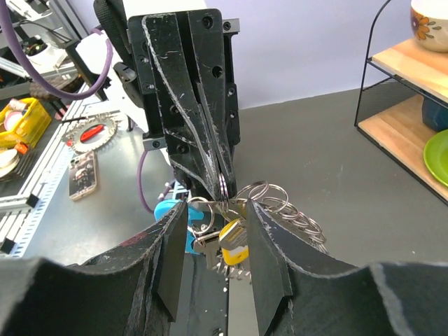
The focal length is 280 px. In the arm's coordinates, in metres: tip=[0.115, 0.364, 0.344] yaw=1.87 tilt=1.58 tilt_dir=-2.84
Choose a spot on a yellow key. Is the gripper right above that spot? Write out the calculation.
Yellow key: at (232, 257)
Where the gripper would land: (234, 246)
Offset right in the picture ≈ -0.003 m
Offset up in the picture ≈ -0.005 m
Picture right, in the arm's axes = (cos(yaw), sin(yaw)) = (cos(1.87), sin(1.87)) = (-0.295, 0.956)
Picture up, in the arm's axes = (-sin(yaw), cos(yaw)) = (-0.956, -0.295)
Move = offset right × picture right + offset up × picture up = -0.003 × (-0.295, 0.956) + (-0.005) × (-0.956, -0.295) = (0.006, -0.001) m
New position = tip + move = (0.115, 0.364) + (0.006, -0.001) = (0.121, 0.363) m
Distance to move = √(0.006² + (-0.001)²) = 0.006 m
Lined up (within 0.02 m)? 0.006 < 0.02, so yes
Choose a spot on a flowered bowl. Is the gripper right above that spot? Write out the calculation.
Flowered bowl: at (428, 13)
Where the gripper would land: (234, 246)
Offset right in the picture ≈ 0.276 m
Offset up in the picture ≈ 0.329 m
Picture right, in the arm's axes = (cos(yaw), sin(yaw)) = (cos(1.87), sin(1.87)) = (-0.295, 0.956)
Picture up, in the arm's axes = (-sin(yaw), cos(yaw)) = (-0.956, -0.295)
Move = offset right × picture right + offset up × picture up = 0.276 × (-0.295, 0.956) + 0.329 × (-0.956, -0.295) = (-0.396, 0.167) m
New position = tip + move = (0.115, 0.364) + (-0.396, 0.167) = (-0.281, 0.531) m
Distance to move = √((-0.396)² + 0.167²) = 0.430 m
Lined up (within 0.02 m)? 0.430 ≥ 0.02, so no
